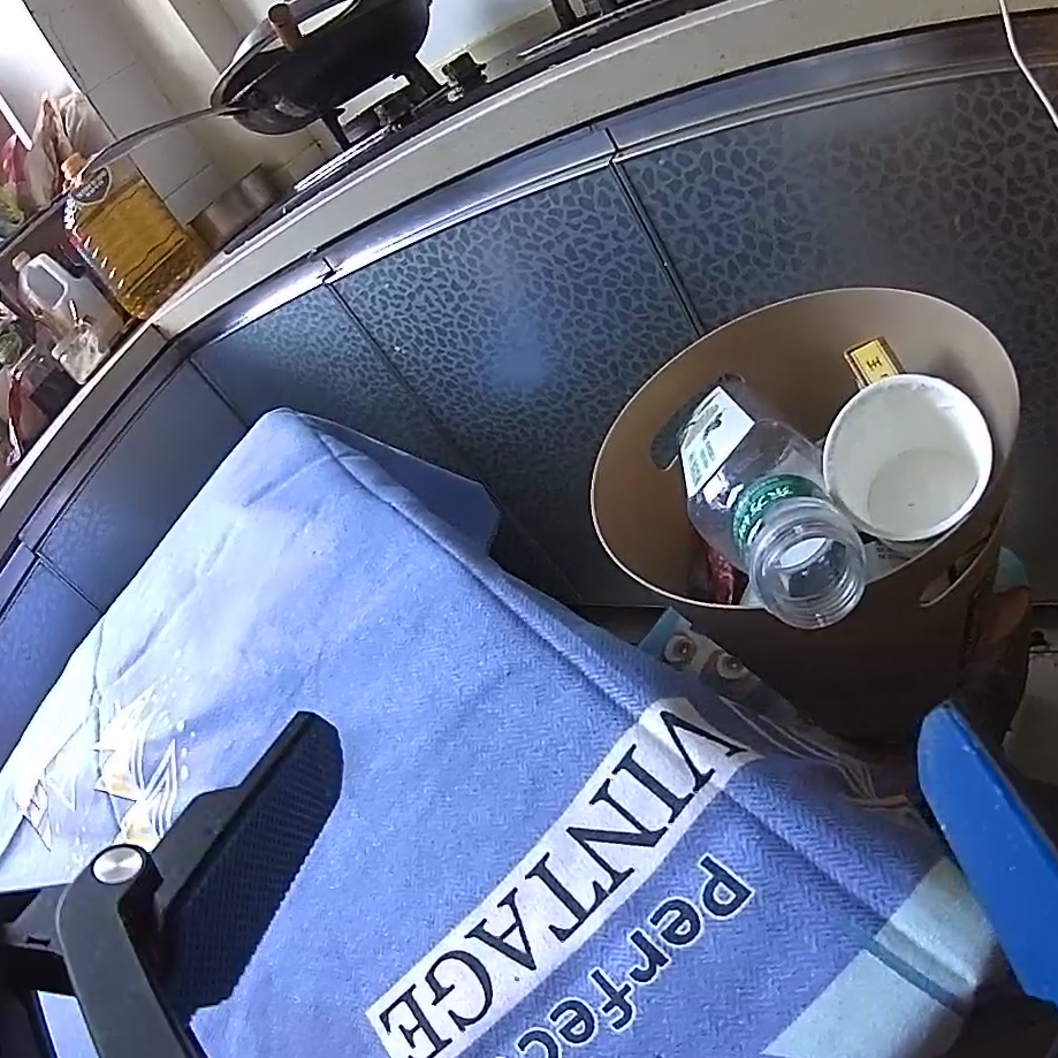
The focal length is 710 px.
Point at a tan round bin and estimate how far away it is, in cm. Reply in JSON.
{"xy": [892, 646], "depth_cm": 30.1}
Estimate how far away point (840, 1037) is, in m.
0.141
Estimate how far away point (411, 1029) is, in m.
0.183
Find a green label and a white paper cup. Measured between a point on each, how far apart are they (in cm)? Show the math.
Green label: pixel (783, 485), depth: about 25.9 cm
White paper cup: pixel (911, 448), depth: about 27.4 cm
Gap across the image: about 6.1 cm
Depth gap = 27.4 - 25.9 = 1.5 cm
Total distance = sqrt(gap across the image^2 + depth gap^2) = sqrt(6.1^2 + 1.5^2) = 6.3 cm
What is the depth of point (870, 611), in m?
0.259
